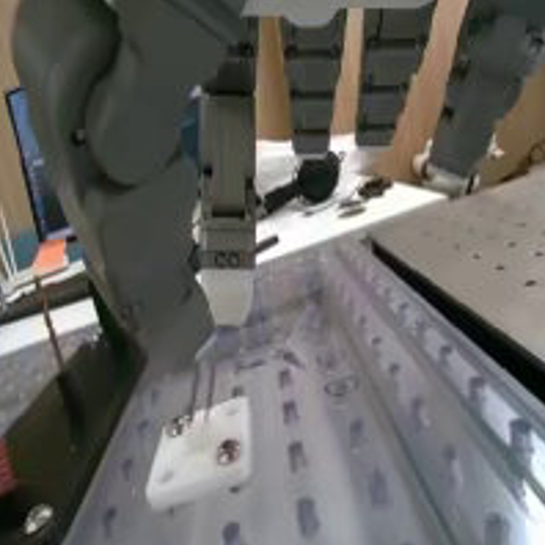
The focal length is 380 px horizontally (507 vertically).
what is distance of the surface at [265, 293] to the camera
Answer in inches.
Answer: 12.2 inches
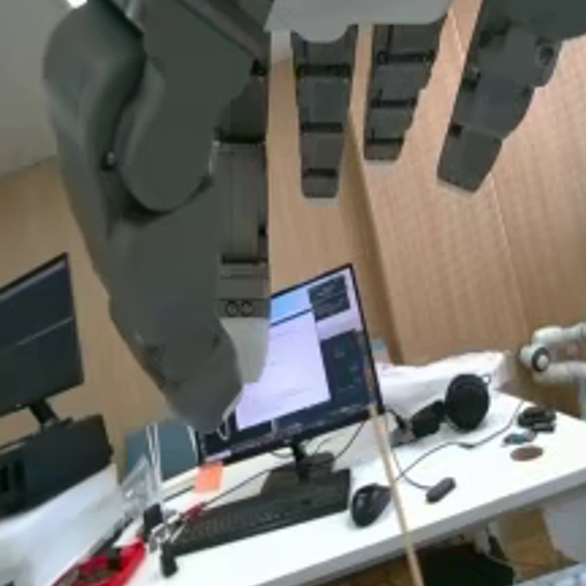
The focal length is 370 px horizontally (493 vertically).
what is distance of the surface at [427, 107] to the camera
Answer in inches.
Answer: 99.6 inches
